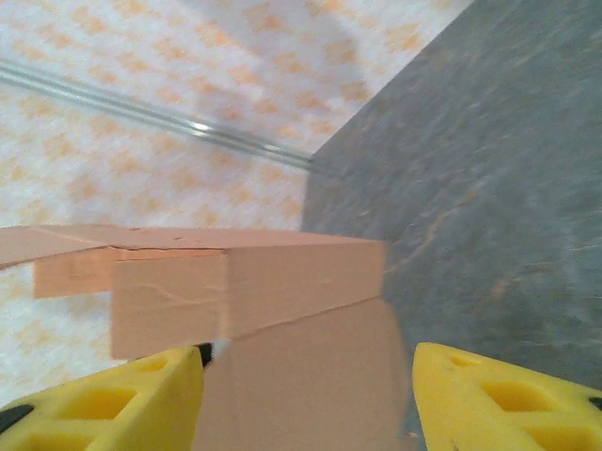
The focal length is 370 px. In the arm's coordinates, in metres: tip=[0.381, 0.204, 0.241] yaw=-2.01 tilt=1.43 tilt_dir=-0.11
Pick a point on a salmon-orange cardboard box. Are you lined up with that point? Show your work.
Salmon-orange cardboard box: at (310, 375)
Going straight down, the gripper lands: right of the picture
Gap right in the picture ~ -0.095 m
Gap up in the picture ~ 0.036 m
Picture right, in the arm's axes = (cos(yaw), sin(yaw)) = (cos(-2.01), sin(-2.01)) = (-0.425, -0.905)
Picture up, in the arm's axes = (-sin(yaw), cos(yaw)) = (0.905, -0.425)
Move = gap right * picture right + gap up * picture up = -0.095 * (-0.425, -0.905) + 0.036 * (0.905, -0.425) = (0.073, 0.071) m
Goal = tip + move = (0.381, 0.204) + (0.073, 0.071) = (0.454, 0.275) m
Distance to move = sqrt(0.073**2 + 0.071**2) = 0.102 m
Lined up (within 0.02 m)? 0.102 >= 0.02, so no
